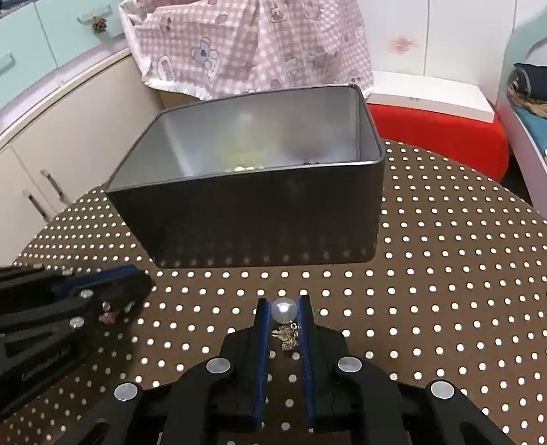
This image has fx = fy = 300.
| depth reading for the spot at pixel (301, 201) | 13.4 centimeters |
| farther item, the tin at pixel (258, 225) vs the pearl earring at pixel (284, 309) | the tin |
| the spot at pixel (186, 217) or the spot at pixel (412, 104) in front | the spot at pixel (186, 217) |
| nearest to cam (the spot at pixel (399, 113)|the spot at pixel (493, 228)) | the spot at pixel (493, 228) |
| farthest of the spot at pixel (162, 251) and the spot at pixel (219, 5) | the spot at pixel (219, 5) |
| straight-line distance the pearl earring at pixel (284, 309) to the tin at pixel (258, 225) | 4.8 centimeters |
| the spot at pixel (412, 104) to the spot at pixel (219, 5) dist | 78.8 centimeters |
